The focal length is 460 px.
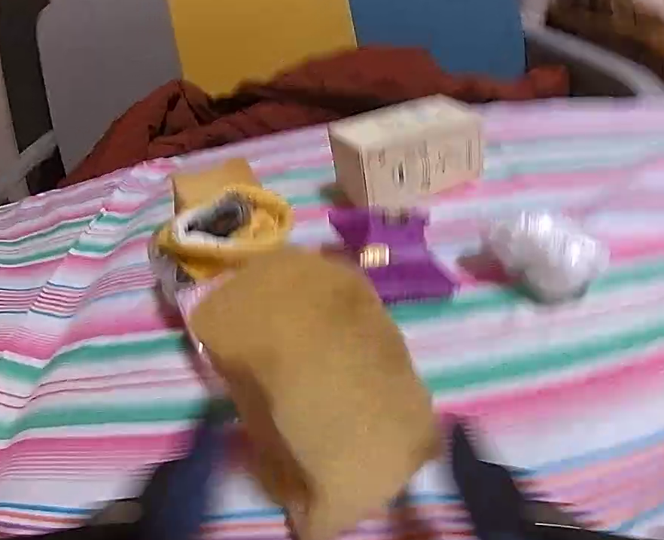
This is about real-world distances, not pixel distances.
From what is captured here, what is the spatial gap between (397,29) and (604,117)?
0.603m

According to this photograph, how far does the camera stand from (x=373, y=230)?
0.743 feet

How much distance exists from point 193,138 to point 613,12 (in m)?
1.080

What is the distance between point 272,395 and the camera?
114mm

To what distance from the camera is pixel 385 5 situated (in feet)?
2.759

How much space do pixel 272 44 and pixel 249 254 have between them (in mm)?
821

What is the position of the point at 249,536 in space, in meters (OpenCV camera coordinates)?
(-0.028, 0.089, 0.136)

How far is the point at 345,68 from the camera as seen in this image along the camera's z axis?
56.0 cm

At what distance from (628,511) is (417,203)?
0.225 meters

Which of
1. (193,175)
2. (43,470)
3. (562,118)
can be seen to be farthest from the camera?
(562,118)

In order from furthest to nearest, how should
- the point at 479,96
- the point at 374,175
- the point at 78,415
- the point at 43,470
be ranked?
the point at 479,96, the point at 374,175, the point at 78,415, the point at 43,470

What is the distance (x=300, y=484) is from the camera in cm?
12.3

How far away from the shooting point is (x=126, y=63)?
89.3 centimetres

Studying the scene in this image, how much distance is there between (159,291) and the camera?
264mm

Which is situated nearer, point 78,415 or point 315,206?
point 78,415

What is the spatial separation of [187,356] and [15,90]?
1226mm

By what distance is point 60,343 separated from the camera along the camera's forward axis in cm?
24.9

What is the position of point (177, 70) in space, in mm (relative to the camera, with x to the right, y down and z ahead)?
(-331, -435, 897)

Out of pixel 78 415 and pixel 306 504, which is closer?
pixel 306 504

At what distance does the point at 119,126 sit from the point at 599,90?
2.477 feet

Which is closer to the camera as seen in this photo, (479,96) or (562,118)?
(562,118)

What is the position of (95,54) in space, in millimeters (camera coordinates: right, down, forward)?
(-540, -505, 885)

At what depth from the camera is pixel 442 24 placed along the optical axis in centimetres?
85.6
